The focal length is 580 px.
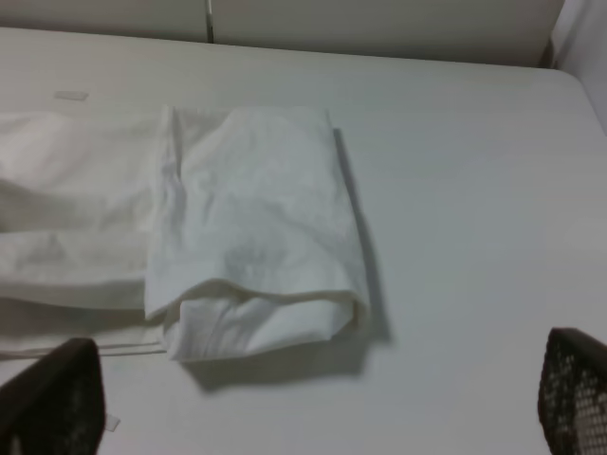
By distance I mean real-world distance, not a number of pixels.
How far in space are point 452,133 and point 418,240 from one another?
0.505 ft

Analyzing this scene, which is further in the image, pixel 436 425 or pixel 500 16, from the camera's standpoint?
pixel 500 16

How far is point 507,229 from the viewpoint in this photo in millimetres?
505

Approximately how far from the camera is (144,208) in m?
0.49

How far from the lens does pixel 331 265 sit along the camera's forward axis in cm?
41.1

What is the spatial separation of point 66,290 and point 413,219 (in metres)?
0.28

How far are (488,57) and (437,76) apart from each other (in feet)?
0.28

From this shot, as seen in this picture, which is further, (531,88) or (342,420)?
(531,88)

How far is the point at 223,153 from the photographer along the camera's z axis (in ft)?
1.77

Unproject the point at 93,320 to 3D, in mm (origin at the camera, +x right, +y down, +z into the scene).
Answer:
(-151, 66, 415)

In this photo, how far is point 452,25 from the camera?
25.83 inches

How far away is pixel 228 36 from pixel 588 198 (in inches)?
16.52

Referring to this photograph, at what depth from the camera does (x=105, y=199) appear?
0.49 metres

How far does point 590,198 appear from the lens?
0.54 metres

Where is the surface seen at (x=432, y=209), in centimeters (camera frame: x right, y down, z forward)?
(11.2, -1.6, 51.4)

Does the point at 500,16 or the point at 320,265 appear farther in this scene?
the point at 500,16

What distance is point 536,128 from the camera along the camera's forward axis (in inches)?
23.66

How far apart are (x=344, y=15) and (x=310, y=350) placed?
0.40 metres

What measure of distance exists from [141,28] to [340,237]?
375 mm

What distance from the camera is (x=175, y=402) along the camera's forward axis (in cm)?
38.2

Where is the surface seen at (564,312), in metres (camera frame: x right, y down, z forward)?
(0.201, 0.065, 0.452)
